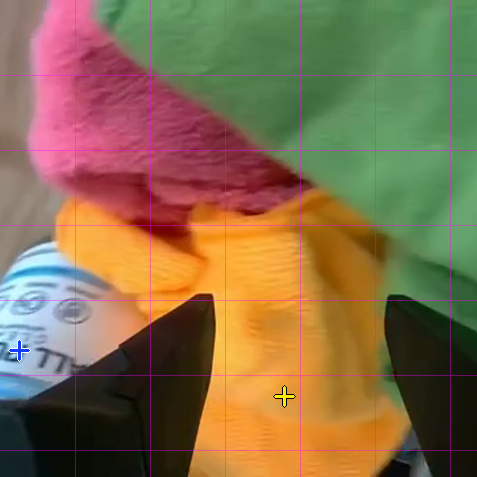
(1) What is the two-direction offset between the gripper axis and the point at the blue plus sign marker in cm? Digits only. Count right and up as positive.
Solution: [-9.2, -2.7]
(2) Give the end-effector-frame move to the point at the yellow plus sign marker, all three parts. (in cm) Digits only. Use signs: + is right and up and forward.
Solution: [-0.5, -3.8, 1.5]
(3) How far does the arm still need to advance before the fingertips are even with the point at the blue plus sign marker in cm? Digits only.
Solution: 2.4
